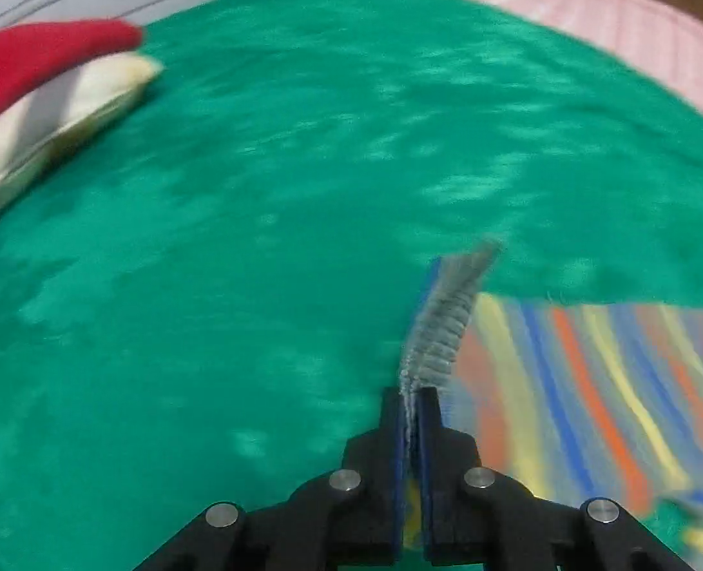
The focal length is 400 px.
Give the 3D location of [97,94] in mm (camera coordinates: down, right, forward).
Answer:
(-170, -236, 281)

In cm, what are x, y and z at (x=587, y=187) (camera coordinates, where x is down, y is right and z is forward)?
(-8.9, 20.6, 30.5)

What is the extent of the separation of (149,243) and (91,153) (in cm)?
15.1

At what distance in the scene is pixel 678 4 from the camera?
887mm

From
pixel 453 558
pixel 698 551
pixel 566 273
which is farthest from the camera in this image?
pixel 566 273

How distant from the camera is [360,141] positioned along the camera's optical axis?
0.306 meters

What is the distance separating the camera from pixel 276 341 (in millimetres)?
198

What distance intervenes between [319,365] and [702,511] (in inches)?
9.19

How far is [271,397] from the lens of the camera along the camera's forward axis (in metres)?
0.180

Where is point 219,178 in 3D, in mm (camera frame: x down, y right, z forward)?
(-75, -95, 268)

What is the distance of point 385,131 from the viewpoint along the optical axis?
31.7cm

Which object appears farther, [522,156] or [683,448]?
[522,156]

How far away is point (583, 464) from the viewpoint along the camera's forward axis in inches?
6.11

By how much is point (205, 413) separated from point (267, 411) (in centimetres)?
3.0

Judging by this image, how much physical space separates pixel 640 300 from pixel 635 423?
0.102m

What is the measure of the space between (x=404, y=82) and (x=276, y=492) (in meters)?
0.389

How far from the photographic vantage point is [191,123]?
0.312 meters

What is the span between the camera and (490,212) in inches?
10.57

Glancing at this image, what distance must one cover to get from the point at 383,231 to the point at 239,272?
0.091 meters

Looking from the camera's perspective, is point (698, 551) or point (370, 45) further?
point (370, 45)

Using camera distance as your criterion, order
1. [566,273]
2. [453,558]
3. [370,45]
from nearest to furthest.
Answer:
1. [453,558]
2. [566,273]
3. [370,45]

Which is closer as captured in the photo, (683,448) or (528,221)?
(683,448)

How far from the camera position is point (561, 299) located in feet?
0.734
